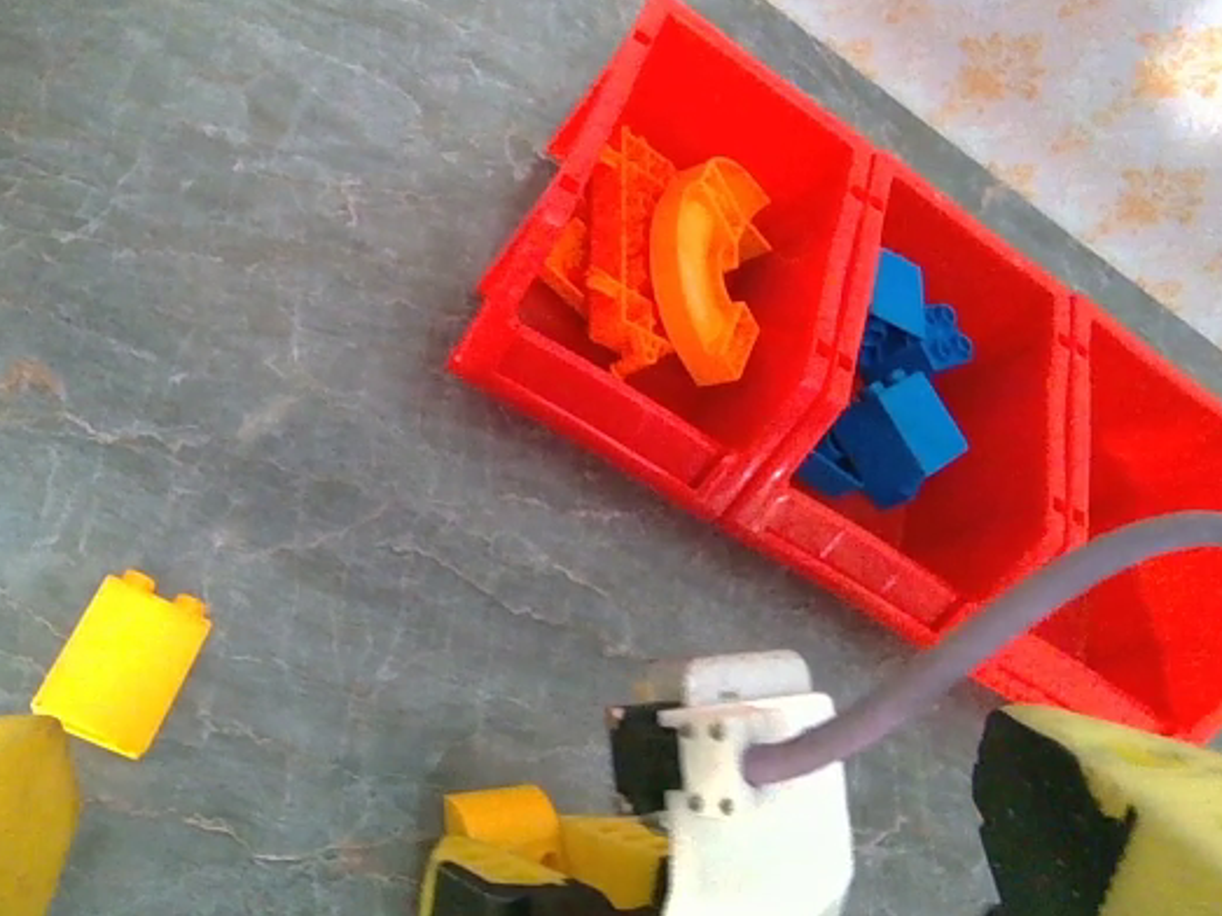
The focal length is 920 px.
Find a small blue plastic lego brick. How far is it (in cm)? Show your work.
Location: (900, 438)
Opposite edges: (854, 472), (940, 400)
Apparent size = √((940 − 854)² + (472 − 400)²) = 112 px
Physical size ≈ 4.6 cm
Distance from the camera = focal length × physical size ÷ apparent size = 920 × 4.6 ÷ 112 = 37.8 cm
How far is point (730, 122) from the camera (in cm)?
40.2
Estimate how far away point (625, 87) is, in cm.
34.6
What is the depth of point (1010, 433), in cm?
39.9
